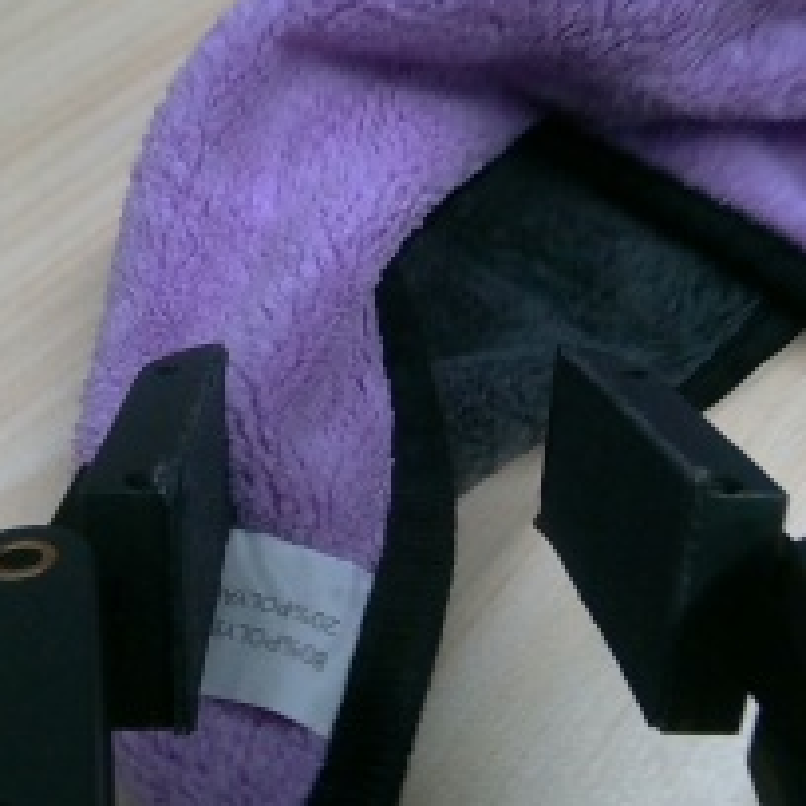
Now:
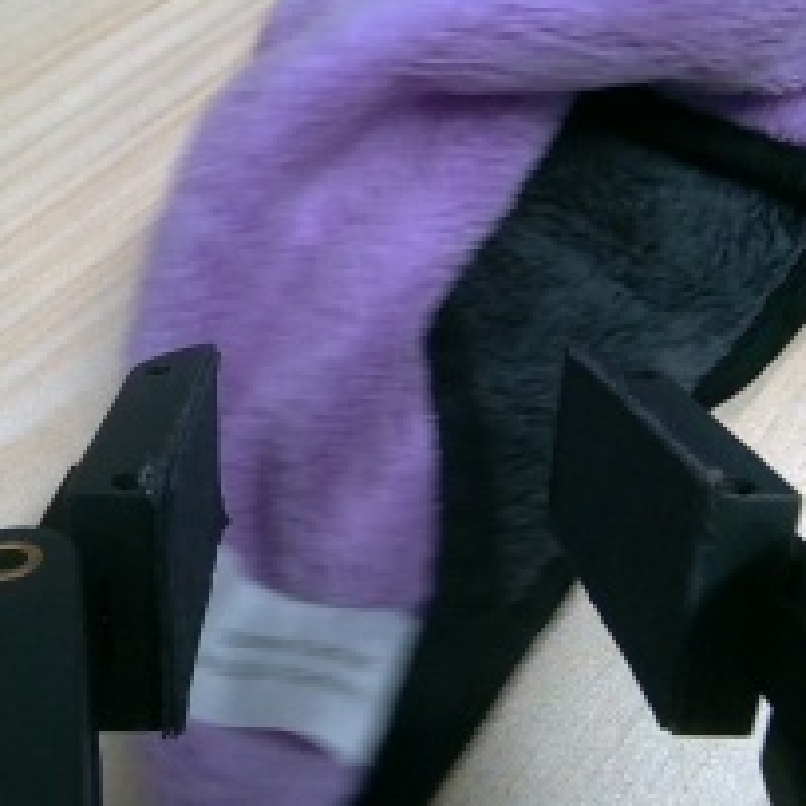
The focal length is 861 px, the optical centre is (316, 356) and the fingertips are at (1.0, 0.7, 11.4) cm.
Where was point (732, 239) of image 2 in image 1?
[687, 289]
